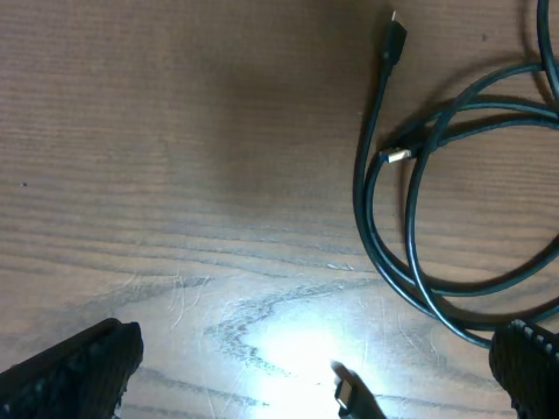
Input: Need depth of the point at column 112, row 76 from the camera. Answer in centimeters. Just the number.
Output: 22.8
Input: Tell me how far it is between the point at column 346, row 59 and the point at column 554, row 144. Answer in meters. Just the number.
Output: 0.140
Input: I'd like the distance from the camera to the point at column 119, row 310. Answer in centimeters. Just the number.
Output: 23.7
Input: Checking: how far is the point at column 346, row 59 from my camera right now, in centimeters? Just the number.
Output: 22.1
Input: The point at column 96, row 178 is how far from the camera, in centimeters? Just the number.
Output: 23.2
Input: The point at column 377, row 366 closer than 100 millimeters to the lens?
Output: no
